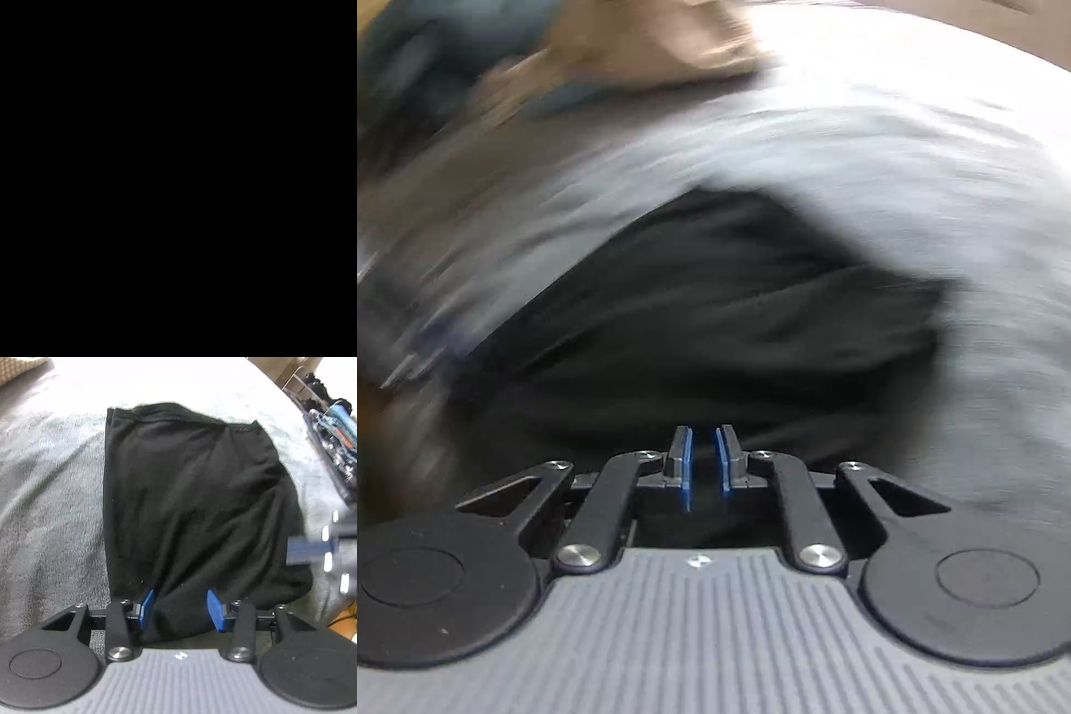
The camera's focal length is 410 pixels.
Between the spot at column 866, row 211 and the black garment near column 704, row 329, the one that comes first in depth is the black garment near column 704, row 329.
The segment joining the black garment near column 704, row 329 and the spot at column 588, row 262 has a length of 0.112 meters.
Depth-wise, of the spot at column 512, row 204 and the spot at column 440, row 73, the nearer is the spot at column 512, row 204.
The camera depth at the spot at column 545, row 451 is 0.192 meters.
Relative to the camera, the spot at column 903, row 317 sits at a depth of 0.226 meters.
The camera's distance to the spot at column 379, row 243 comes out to 0.405 meters.
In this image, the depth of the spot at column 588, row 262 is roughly 0.282 meters.
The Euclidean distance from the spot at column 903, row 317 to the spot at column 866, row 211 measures 0.120 meters.
